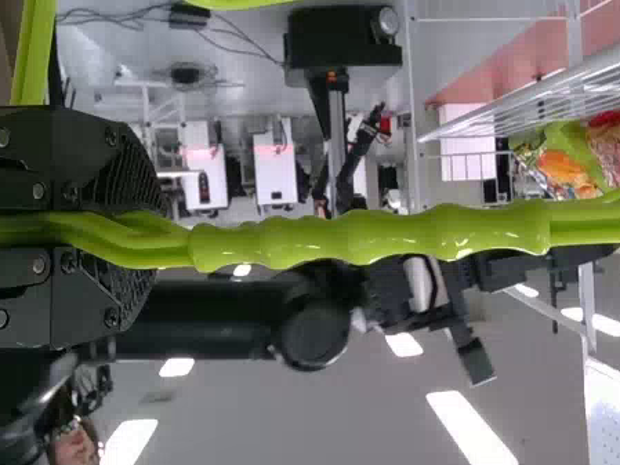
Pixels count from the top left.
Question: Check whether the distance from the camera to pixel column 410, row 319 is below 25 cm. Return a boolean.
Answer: False

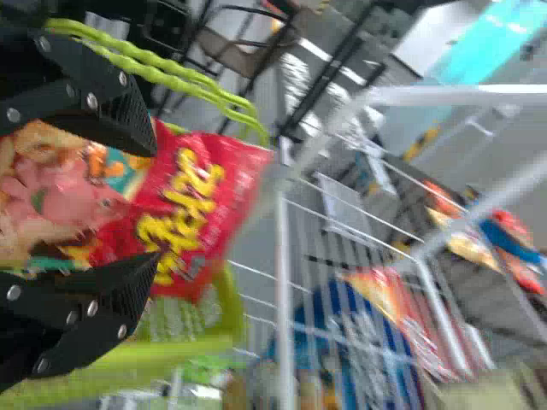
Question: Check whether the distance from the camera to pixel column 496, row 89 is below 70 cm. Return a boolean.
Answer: True

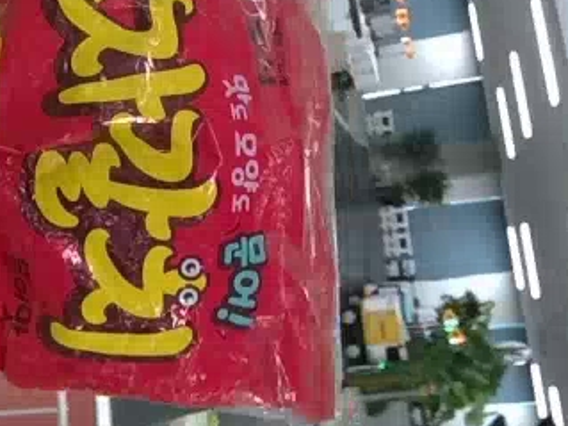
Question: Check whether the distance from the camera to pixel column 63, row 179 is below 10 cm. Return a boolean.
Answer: False

